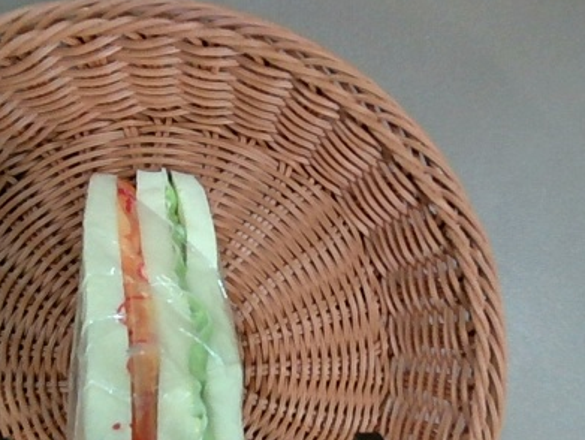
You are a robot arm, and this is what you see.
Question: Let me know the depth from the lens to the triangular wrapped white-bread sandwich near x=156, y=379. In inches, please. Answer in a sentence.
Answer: Measured from the camera, the triangular wrapped white-bread sandwich near x=156, y=379 is 6.6 in away.

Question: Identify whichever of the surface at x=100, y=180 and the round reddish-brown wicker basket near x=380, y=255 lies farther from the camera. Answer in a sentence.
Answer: Of the surface at x=100, y=180 and the round reddish-brown wicker basket near x=380, y=255, the camera is farther from the round reddish-brown wicker basket near x=380, y=255.

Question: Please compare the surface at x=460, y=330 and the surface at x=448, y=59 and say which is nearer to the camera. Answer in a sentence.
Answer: Weighing the surface at x=460, y=330 against the surface at x=448, y=59 for camera distance, the nearer is the surface at x=460, y=330.

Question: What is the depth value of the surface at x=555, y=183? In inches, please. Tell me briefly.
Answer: The surface at x=555, y=183 is at a depth of 11.7 in.

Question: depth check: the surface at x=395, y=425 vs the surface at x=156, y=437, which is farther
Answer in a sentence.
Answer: Of the surface at x=395, y=425 and the surface at x=156, y=437, the camera is farther from the surface at x=395, y=425.

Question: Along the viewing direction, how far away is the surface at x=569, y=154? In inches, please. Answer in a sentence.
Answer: Seen from the camera, the surface at x=569, y=154 lies at a depth of 11.7 in.

